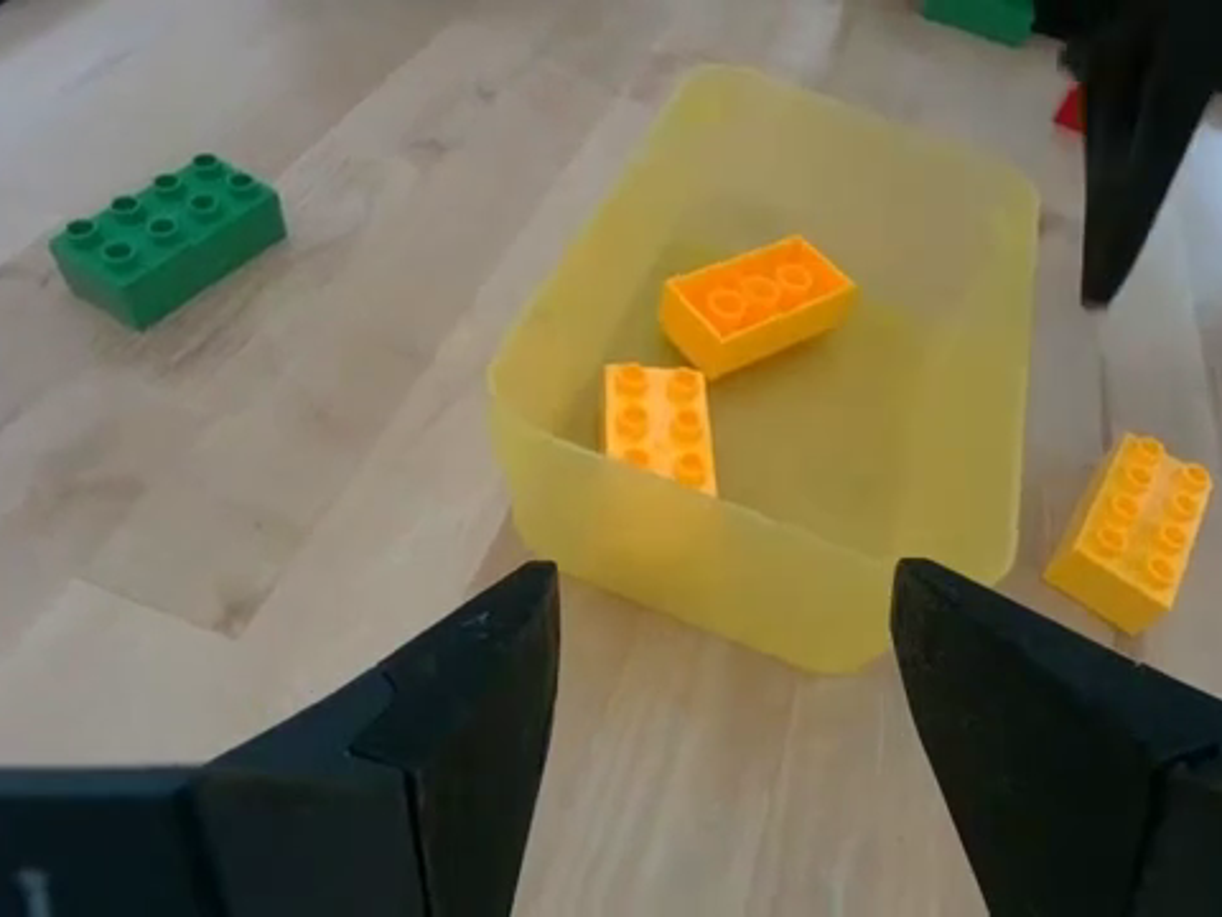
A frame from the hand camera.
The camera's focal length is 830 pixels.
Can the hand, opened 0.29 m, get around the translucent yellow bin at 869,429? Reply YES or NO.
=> YES.
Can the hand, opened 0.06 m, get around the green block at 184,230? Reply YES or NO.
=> YES.
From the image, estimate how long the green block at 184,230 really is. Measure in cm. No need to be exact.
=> Maybe 7 cm.
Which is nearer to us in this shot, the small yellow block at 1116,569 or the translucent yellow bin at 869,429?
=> The small yellow block, by the look of it.
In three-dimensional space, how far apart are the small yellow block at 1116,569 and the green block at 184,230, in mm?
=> Just about 304 mm.
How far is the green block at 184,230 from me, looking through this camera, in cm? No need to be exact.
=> About 26 cm from the camera.
